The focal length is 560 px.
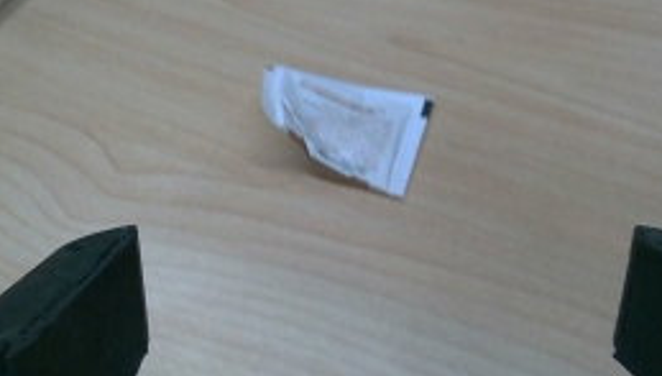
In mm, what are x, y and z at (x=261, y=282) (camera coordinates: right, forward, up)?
(-23, 184, -32)

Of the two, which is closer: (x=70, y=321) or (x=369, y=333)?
(x=70, y=321)

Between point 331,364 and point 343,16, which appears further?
point 343,16

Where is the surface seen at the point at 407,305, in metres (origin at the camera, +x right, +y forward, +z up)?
(0.024, 0.176, -0.038)

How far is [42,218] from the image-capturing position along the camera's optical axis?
207 millimetres

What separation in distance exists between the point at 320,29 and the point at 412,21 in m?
0.042

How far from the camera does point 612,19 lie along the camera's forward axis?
0.803ft

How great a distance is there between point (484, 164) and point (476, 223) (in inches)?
1.02

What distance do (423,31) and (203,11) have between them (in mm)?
106

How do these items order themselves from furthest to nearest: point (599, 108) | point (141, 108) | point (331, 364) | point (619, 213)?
point (141, 108) > point (599, 108) > point (619, 213) > point (331, 364)

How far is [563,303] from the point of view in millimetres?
172

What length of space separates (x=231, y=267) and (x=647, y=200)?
0.145 metres

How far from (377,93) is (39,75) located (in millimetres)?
154

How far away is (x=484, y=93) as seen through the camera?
226 mm

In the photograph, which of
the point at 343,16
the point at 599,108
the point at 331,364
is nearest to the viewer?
the point at 331,364

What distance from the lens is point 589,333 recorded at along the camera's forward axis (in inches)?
6.52

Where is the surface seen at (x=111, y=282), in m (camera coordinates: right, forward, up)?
(-0.032, 0.081, -0.014)

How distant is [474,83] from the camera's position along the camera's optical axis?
22.9 cm

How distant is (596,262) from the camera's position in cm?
17.9

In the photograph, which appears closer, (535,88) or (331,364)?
(331,364)

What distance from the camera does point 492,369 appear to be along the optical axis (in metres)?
0.162

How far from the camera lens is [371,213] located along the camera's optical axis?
0.645 feet

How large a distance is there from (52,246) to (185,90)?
0.084m
